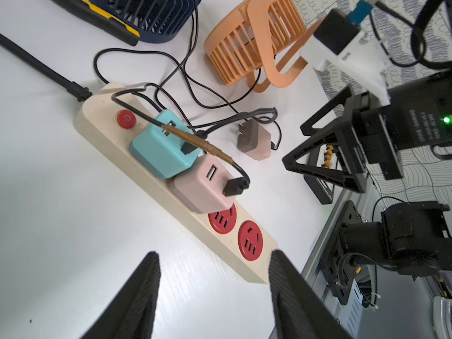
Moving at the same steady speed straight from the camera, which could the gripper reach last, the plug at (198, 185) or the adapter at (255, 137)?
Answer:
the adapter
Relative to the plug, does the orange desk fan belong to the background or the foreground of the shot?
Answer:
the background
